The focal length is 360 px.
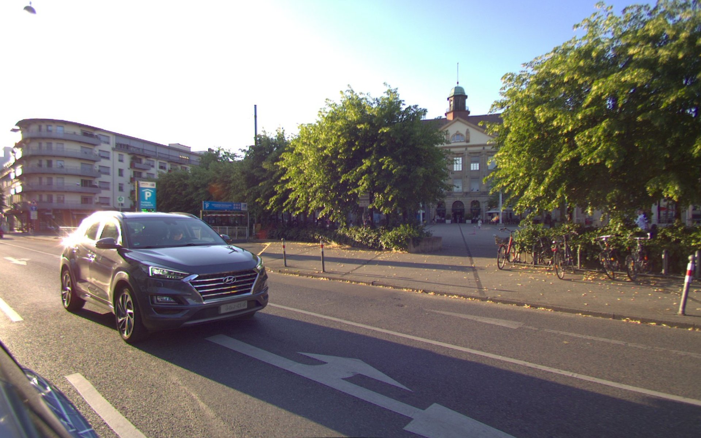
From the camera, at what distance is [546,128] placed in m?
10.8

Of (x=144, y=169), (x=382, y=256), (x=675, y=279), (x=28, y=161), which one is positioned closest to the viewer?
(x=675, y=279)

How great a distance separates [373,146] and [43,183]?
67.0 metres

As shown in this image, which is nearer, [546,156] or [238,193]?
[546,156]

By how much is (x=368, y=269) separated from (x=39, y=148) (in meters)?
72.1

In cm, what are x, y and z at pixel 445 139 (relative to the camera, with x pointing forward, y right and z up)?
(1709, 472, 357)

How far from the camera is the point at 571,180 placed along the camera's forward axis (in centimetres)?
999

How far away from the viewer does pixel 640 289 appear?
7.47 metres

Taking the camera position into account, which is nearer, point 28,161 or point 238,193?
point 238,193

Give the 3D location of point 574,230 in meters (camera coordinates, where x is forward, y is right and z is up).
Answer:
(11.21, 7.06, -0.39)

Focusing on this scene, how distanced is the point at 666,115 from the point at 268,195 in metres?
21.6

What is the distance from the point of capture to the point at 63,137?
60.2 meters

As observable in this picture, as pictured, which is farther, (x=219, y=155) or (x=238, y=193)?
(x=219, y=155)

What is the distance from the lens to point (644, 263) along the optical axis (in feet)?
29.1

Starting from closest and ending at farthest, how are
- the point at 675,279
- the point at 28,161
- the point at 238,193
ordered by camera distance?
the point at 675,279, the point at 238,193, the point at 28,161

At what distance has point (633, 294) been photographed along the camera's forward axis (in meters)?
7.22

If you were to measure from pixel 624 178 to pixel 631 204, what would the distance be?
2.54 feet

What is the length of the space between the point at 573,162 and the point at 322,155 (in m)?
11.6

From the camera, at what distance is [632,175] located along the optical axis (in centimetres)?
966

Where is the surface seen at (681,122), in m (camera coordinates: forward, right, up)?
(8.63, 7.98, 2.21)

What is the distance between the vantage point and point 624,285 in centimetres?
793

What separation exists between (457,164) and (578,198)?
644 centimetres

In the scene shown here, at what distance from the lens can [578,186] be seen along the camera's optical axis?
10664 mm
